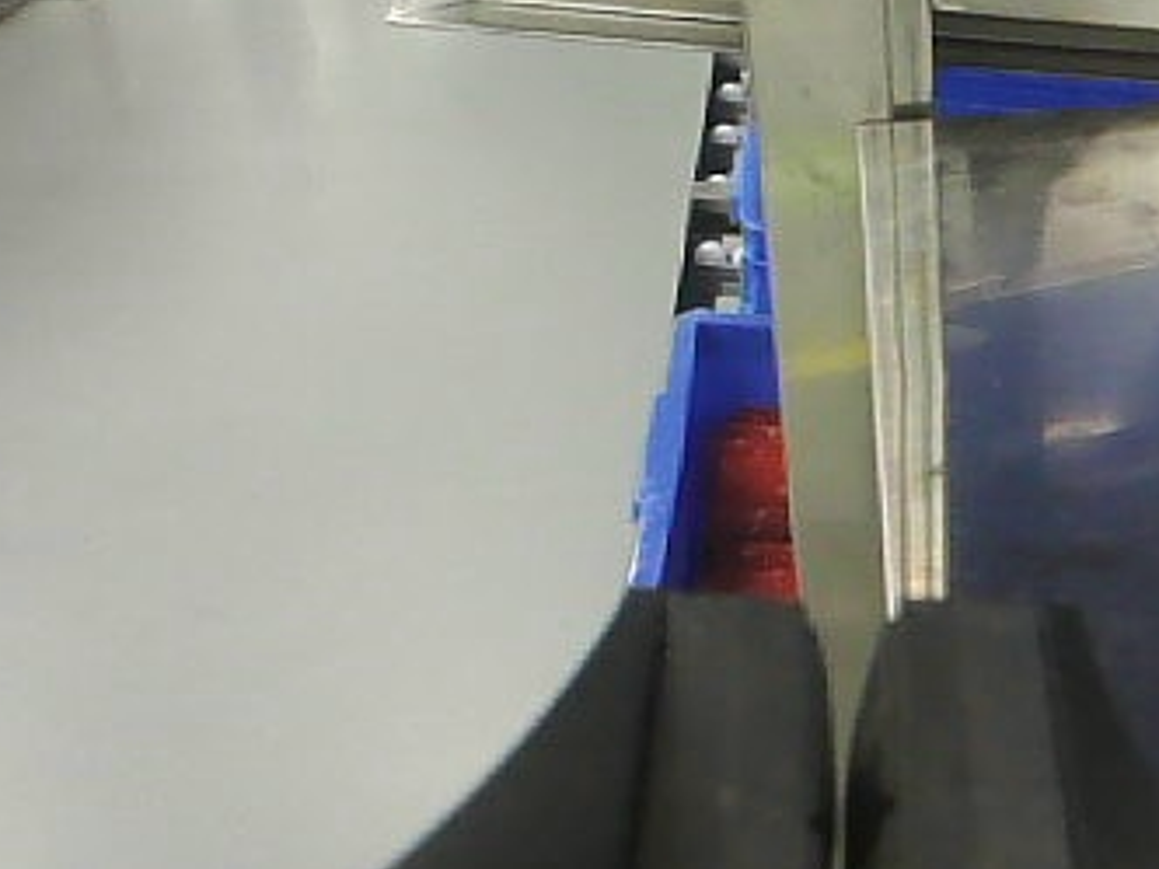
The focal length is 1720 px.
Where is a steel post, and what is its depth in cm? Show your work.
Location: (822, 36)
Opposite edges: (765, 164), (929, 151)
Size in pixels = √((929 - 765)² + (164 - 151)²) = 165 px
Actual size ≈ 5.6 cm
Depth = focal length · actual size / size in pixels = 1720 · 5.6 / 165 = 58.4 cm
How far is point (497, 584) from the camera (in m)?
1.773
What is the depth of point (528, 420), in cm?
209.1
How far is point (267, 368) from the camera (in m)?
2.250
